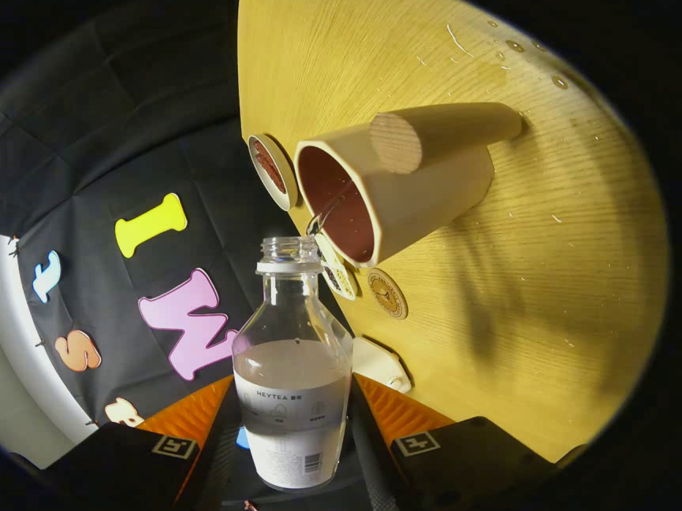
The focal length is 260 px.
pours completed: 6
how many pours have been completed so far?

6 pours have been completed.

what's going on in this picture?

it's a wide-angle view, turned on its side, of a gripper by a wooden surface with a handled mug on it, small round discs nearby, and bright letters on black fabric.

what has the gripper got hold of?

a clear plastic bottle with a pale label

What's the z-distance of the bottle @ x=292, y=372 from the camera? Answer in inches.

3.8 inches

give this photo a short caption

a robot gripper works at a wooden table beside a black cloth with colourful letters.

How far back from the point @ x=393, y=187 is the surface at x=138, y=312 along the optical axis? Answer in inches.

21.5 inches

